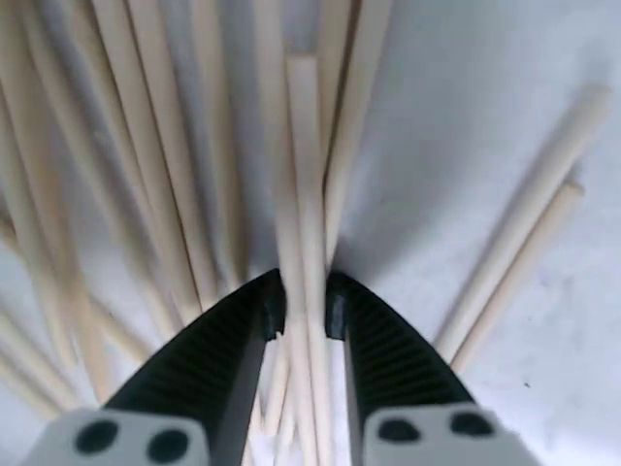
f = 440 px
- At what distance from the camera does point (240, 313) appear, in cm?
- Approximately 11.0 centimeters.
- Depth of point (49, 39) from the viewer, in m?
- Approximately 0.099 meters.
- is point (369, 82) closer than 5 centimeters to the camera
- No.
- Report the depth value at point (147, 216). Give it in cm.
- Approximately 11.8 centimeters.
